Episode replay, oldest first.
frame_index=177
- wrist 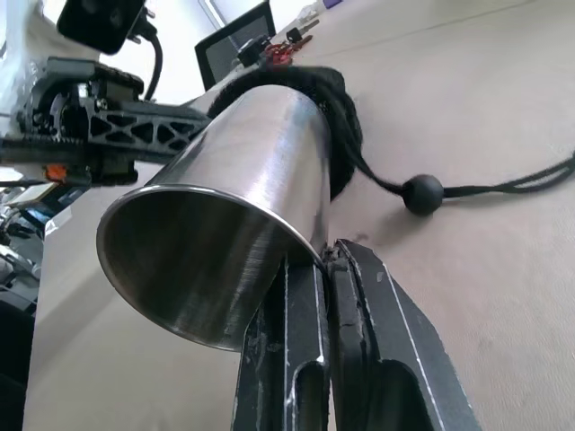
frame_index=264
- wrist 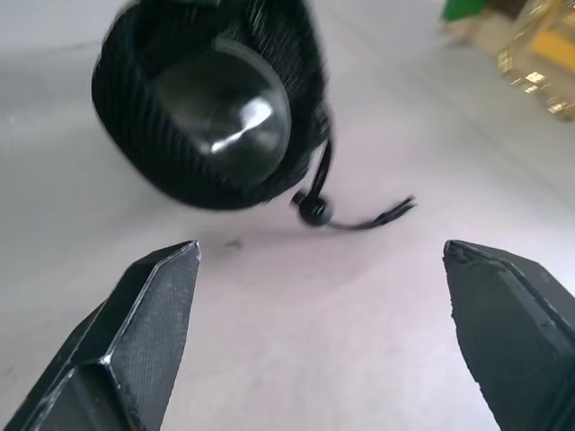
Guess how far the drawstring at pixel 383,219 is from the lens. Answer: It's about 19.9 cm away.
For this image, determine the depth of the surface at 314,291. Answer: That's 17.0 cm.
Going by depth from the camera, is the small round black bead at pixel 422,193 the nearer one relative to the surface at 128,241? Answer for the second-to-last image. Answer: Nope.
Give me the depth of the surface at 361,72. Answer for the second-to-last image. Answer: That's 29.1 cm.
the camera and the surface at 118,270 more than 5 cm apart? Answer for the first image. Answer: Yep.
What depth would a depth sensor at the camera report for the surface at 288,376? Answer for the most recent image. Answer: Maybe 14.6 cm.
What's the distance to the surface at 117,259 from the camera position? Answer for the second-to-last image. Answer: 8.9 cm from the camera.
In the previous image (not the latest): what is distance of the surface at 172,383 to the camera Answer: I'd estimate 16.1 cm.
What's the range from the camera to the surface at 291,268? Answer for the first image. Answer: Roughly 7.5 cm from the viewpoint.
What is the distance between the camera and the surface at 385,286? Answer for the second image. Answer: It's 17.5 cm away.
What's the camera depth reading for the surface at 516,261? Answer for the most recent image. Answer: 7.6 cm or so.
